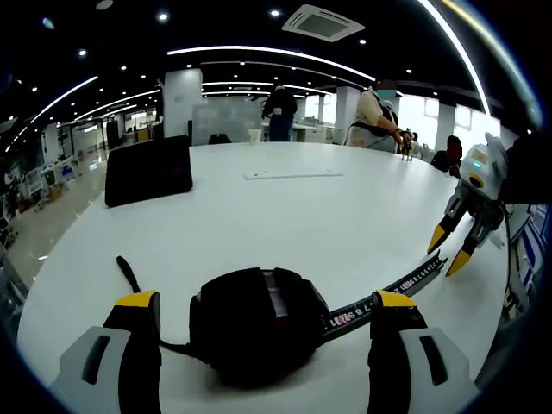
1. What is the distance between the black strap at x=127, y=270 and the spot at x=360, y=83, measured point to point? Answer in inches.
Roughly 250.0 in.
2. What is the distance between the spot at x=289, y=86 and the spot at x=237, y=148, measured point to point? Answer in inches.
Roughly 233.4 in.
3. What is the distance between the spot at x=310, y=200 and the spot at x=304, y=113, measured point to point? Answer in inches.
Roughly 245.4 in.
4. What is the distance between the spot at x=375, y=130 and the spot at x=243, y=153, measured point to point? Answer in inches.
Roughly 46.3 in.
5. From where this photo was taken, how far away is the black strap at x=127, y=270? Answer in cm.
Roughly 16.7 cm.
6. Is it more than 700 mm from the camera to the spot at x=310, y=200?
No.
